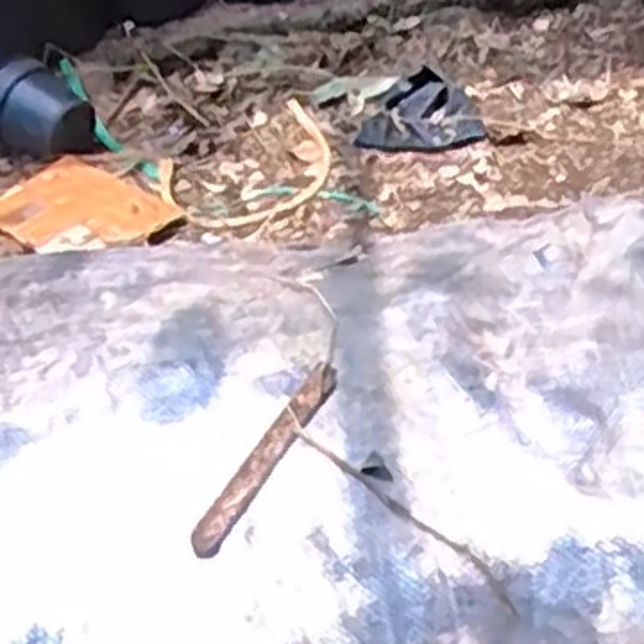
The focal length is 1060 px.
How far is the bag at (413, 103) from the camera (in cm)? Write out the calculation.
Opposite edges: (356, 134), (487, 134)
Actual size ≈ 16.2 cm
Size in the image = 487 − 356 = 131 px
Distance from the camera = focal length × actual size ÷ size in the image = 1060 × 16.2 ÷ 131 = 131.1 cm
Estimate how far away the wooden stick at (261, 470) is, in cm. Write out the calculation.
Opposite edges: (331, 366), (195, 554)
Actual size ≈ 13.8 cm
Size in the image = √((331 − 195)² + (554 − 366)²) = 232 px
Distance from the camera = focal length × actual size ÷ size in the image = 1060 × 13.8 ÷ 232 = 63.1 cm
